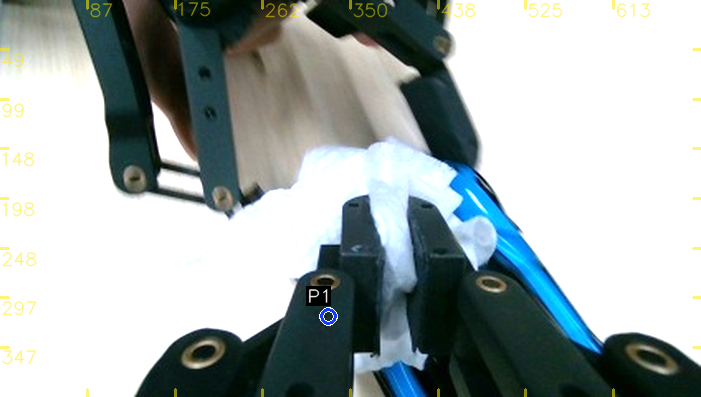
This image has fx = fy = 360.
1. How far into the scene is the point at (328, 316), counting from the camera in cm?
Its depth is about 5.7 centimetres.
